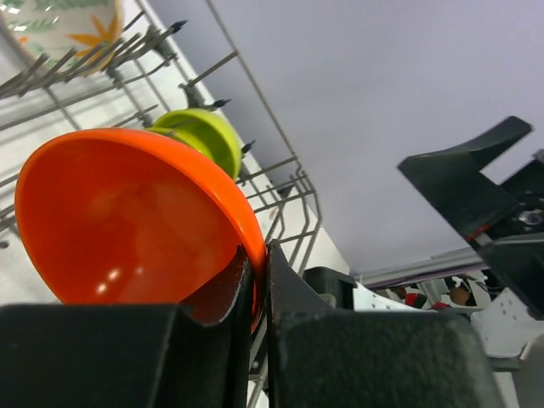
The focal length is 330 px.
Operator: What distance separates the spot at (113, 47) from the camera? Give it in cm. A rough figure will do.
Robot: 33
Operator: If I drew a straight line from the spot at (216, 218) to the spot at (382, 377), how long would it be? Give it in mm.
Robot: 150
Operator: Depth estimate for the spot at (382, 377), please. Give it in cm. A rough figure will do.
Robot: 3
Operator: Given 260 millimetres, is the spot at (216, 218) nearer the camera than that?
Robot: yes
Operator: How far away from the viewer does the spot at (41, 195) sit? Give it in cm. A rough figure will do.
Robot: 15
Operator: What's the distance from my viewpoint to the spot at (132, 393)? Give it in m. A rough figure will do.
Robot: 0.03
